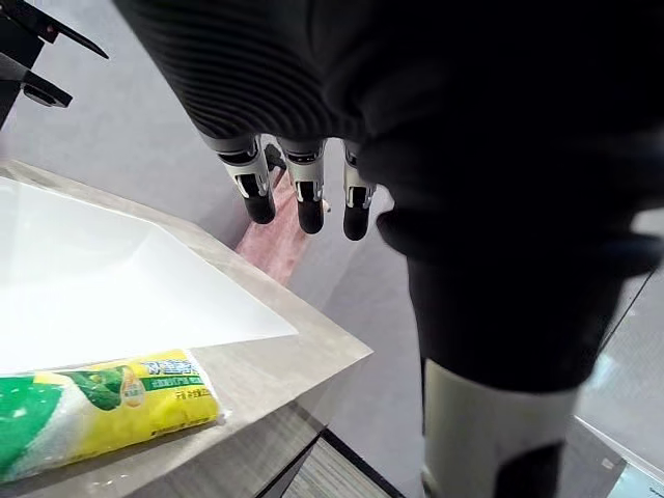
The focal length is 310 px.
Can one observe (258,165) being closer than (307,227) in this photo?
Yes

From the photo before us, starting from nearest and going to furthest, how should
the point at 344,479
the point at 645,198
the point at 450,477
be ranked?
1. the point at 645,198
2. the point at 450,477
3. the point at 344,479

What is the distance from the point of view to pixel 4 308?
33.4cm

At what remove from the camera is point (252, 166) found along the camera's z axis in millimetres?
127

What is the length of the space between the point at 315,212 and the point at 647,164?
15.6 centimetres

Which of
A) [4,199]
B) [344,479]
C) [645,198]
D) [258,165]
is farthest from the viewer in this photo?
[344,479]

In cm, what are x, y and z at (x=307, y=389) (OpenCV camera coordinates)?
(-3.0, 12.1, 29.4)

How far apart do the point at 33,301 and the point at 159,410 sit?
13.81 inches

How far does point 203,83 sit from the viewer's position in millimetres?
68

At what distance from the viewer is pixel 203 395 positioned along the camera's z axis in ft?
0.579

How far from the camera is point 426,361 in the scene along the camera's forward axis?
0.062 m

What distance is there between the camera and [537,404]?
5.2 centimetres

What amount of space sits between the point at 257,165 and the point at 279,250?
2.598 feet

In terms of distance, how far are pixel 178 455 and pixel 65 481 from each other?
5.0 cm

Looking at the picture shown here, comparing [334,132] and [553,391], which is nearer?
[553,391]

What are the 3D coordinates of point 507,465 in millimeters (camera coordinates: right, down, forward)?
(30, 36, 56)

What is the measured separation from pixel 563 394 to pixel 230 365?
0.813ft

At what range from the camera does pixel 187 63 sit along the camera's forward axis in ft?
0.207

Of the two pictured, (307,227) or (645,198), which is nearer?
(645,198)

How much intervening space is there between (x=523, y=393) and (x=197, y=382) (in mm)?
174

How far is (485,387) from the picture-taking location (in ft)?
0.176

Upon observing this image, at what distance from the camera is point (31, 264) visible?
0.376 m

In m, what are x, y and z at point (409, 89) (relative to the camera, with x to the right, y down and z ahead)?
(0.011, -0.026, 0.047)
